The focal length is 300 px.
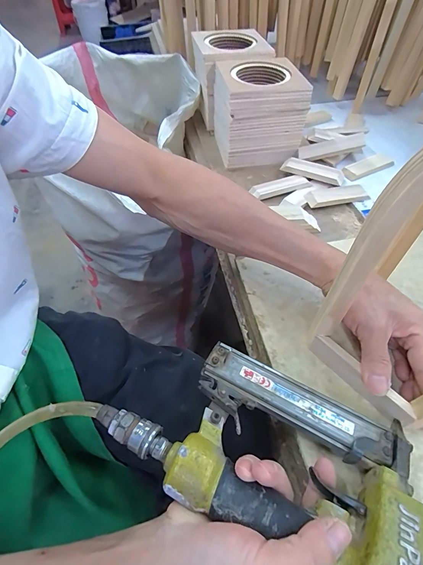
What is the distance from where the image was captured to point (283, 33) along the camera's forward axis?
2.346 feet

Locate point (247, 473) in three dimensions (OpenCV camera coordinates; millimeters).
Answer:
(24, 128, 200)

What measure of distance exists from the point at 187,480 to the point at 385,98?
82.3 centimetres

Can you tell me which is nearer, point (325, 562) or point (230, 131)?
point (325, 562)

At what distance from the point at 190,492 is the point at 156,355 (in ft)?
0.514

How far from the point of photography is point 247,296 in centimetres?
35.6

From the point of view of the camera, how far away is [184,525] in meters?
0.189

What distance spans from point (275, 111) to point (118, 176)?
0.954 feet

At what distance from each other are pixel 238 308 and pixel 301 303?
0.272 feet

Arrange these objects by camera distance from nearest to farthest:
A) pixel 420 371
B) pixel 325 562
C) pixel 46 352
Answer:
1. pixel 325 562
2. pixel 420 371
3. pixel 46 352

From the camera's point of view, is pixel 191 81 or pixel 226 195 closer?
pixel 226 195

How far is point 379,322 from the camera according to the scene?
24.6 cm

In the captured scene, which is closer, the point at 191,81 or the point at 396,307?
the point at 396,307

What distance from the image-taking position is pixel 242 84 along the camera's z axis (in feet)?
1.468

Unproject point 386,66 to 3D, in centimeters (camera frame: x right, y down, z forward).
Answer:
(46.5, -57.5, 79.6)

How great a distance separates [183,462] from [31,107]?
280mm

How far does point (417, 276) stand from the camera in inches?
14.34

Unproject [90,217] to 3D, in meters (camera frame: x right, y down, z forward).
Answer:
(-0.232, -0.125, 0.573)

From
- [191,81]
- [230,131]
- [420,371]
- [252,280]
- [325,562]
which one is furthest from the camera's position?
[191,81]

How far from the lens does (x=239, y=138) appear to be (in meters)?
0.478

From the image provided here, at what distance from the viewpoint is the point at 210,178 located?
1.000 feet

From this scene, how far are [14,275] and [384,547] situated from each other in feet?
1.121

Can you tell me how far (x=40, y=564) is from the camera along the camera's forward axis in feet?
0.623
